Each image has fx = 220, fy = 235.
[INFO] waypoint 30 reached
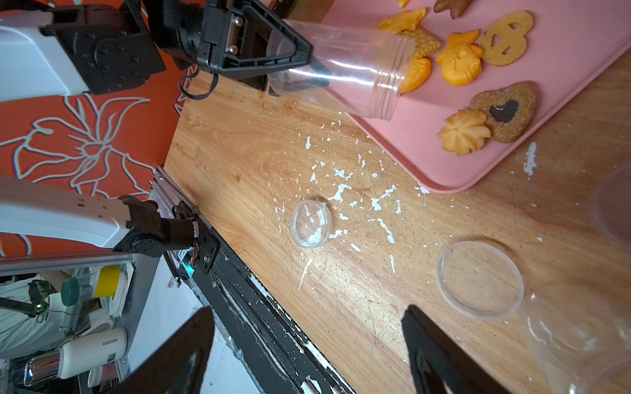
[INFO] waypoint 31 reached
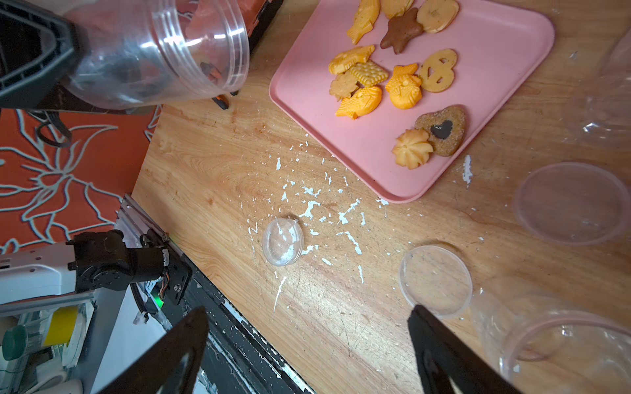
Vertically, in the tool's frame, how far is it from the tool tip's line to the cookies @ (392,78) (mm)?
up by 83
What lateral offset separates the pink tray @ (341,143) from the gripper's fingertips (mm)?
right by 43
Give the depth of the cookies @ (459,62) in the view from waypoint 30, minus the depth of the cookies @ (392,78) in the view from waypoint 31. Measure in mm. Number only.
-55
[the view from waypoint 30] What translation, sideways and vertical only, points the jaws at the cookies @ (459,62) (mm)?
right by 150, up by 97
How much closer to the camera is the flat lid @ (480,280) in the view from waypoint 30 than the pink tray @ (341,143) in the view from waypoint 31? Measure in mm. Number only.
102
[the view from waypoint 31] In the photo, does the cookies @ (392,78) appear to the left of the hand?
nope
